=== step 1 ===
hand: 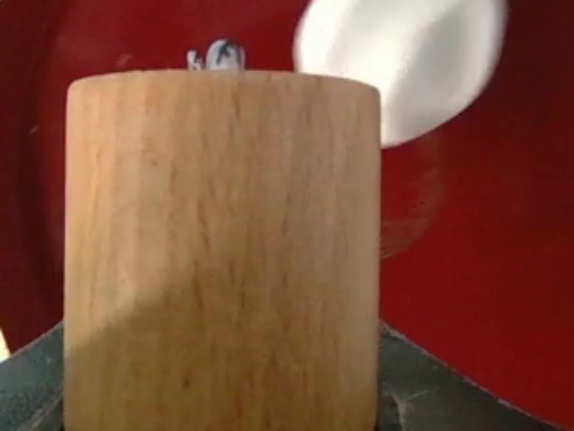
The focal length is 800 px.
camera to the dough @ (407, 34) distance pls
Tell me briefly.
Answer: From the lens, the dough @ (407, 34) is about 280mm away.
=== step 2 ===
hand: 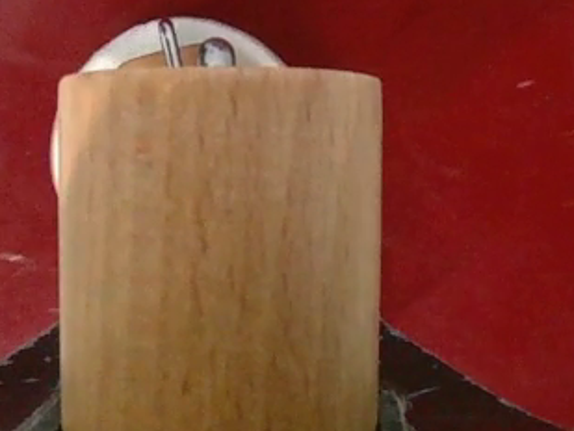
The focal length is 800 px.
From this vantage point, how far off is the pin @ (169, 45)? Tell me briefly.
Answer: In camera coordinates, the pin @ (169, 45) has a depth of 228mm.
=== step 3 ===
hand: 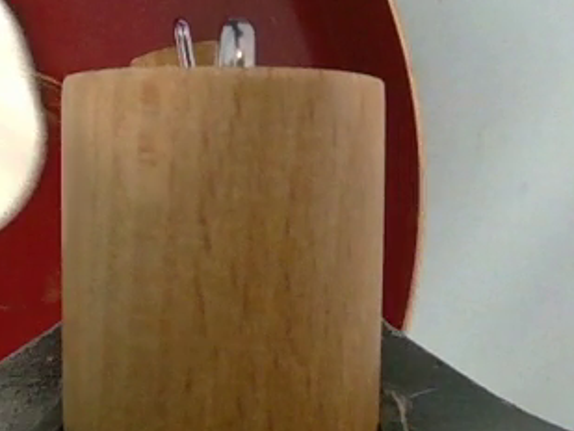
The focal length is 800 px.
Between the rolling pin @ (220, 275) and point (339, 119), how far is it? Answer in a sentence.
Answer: As the crow flies, point (339, 119) to the rolling pin @ (220, 275) is 20mm.
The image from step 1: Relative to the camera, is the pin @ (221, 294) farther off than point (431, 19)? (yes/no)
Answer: no
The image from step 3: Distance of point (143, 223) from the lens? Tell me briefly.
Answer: Point (143, 223) is at a depth of 77mm.
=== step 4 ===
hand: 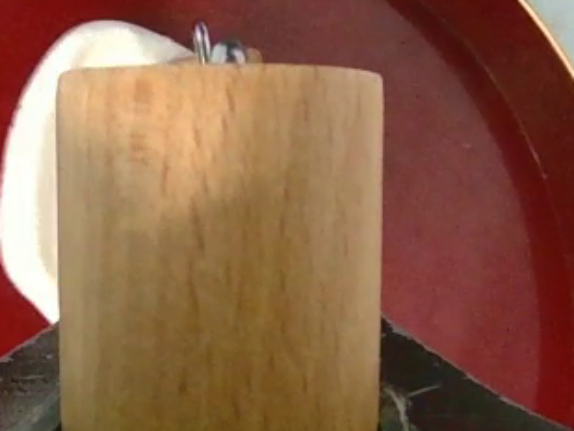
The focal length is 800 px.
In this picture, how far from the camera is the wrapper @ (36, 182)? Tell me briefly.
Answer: The range from the camera to the wrapper @ (36, 182) is 211mm.
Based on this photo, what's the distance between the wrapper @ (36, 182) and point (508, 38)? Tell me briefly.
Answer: The wrapper @ (36, 182) and point (508, 38) are 162mm apart.
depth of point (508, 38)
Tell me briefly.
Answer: Point (508, 38) is at a depth of 272mm.
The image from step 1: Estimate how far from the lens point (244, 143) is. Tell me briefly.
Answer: Point (244, 143) sits 74mm from the camera.
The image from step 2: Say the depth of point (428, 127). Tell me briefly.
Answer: The camera sees point (428, 127) at a depth of 220mm.
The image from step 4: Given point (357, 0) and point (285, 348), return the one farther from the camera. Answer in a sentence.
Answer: In terms of distance to the camera, between point (357, 0) and point (285, 348) the larger belongs to point (357, 0).
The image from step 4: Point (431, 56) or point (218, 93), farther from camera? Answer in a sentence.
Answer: Between point (431, 56) and point (218, 93), the object deeper in the scene is point (431, 56).
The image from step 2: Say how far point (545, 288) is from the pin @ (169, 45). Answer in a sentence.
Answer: A straight line from point (545, 288) to the pin @ (169, 45) would be 124mm long.
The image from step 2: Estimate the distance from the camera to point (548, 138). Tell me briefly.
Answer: The distance from the camera to point (548, 138) is 213mm.
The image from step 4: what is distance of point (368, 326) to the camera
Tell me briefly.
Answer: Point (368, 326) lies at roughly 87mm from the camera.
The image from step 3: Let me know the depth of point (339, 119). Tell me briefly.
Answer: Measured from the camera, point (339, 119) is 81mm away.
